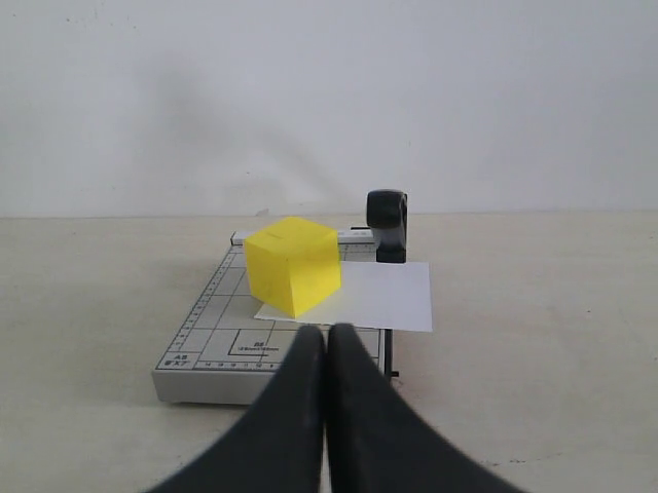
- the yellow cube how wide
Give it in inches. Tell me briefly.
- The yellow cube: about 3.3 in.
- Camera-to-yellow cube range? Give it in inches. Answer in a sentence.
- I'd estimate 16.1 in.
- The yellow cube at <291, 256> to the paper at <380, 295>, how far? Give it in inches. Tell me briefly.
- Estimated: 3.7 in.
